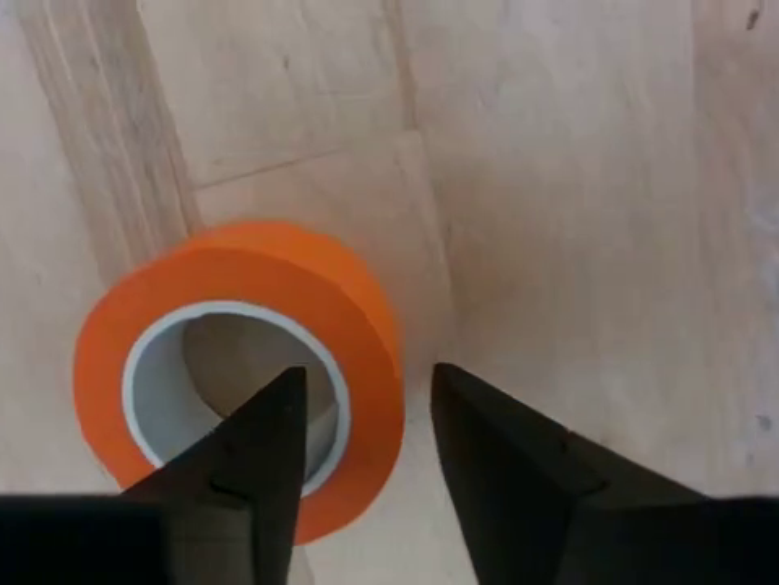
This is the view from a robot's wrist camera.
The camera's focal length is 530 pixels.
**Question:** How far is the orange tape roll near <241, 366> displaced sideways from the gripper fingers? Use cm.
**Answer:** left 2.7

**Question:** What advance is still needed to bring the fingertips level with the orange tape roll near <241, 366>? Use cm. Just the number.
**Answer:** 0.7

